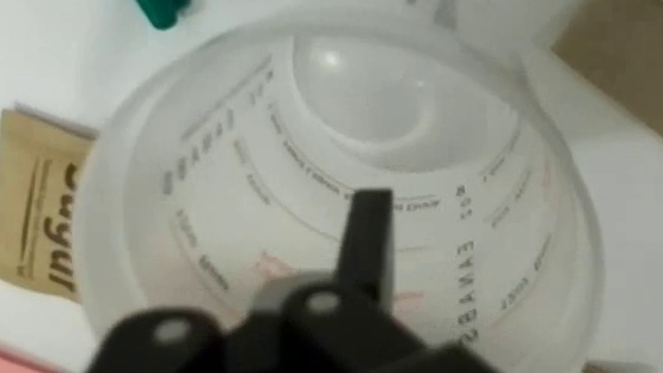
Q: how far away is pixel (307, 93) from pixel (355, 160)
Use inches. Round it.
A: 1 in
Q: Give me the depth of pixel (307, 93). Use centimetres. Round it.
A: 24 cm
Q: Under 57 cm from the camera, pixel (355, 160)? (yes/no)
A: yes
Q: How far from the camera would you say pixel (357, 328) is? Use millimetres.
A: 114 mm
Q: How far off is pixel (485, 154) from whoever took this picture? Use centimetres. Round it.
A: 24 cm
